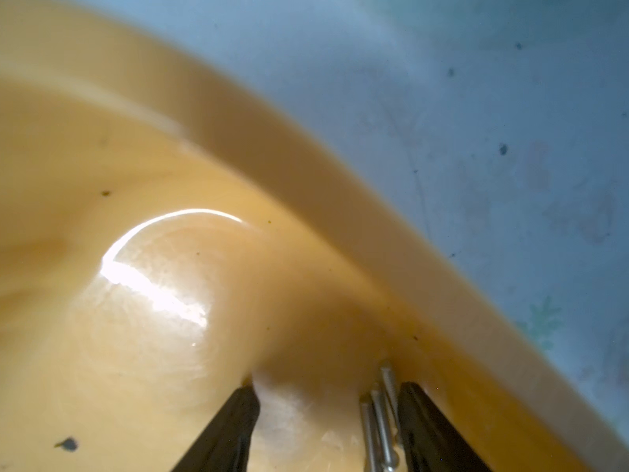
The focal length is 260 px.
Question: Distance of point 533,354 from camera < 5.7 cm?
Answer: no

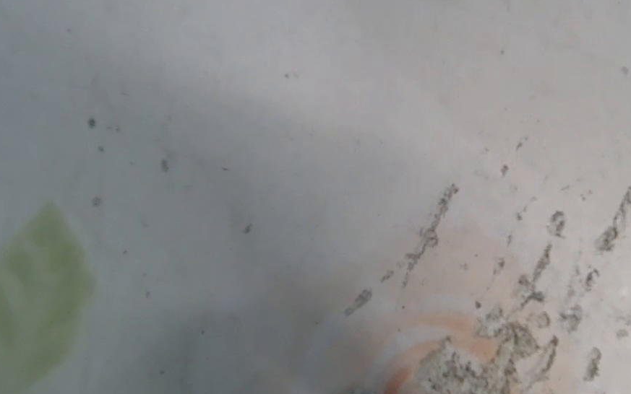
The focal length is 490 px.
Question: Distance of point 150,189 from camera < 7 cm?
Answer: no

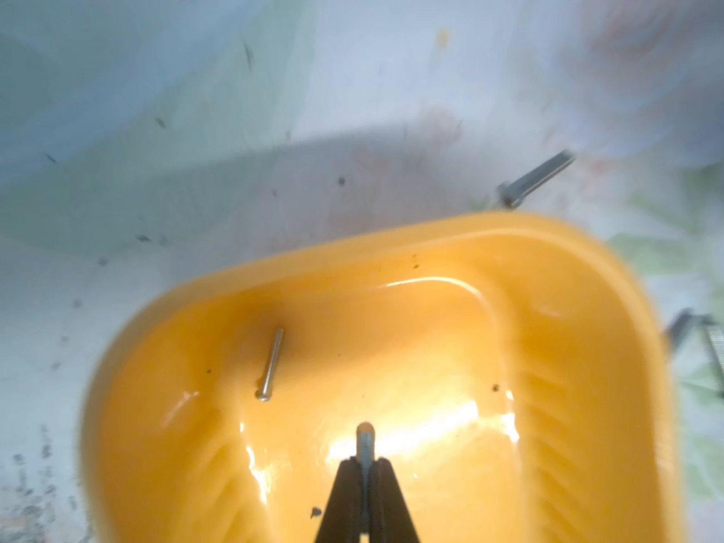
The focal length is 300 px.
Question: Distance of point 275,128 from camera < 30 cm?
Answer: yes

